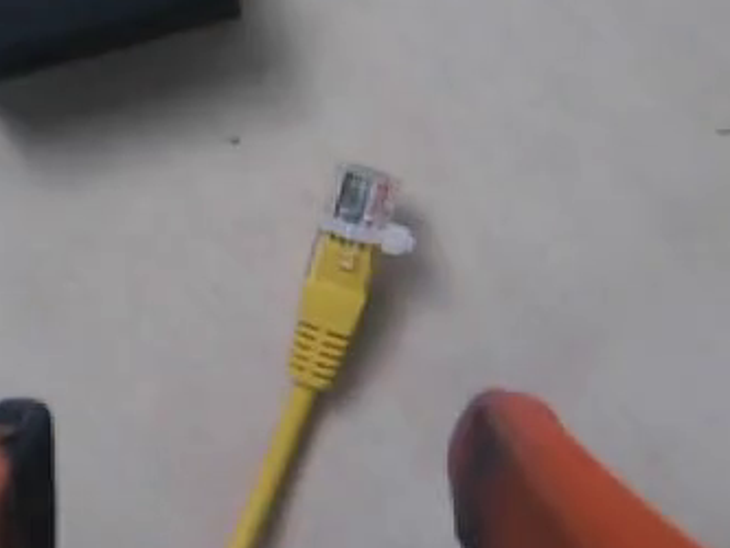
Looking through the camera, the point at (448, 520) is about 205 mm away.
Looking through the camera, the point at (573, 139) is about 199 mm away.
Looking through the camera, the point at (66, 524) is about 201 mm away.
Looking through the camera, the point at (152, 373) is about 199 mm away.
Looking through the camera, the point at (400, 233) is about 186 mm away.
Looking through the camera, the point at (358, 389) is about 201 mm away.
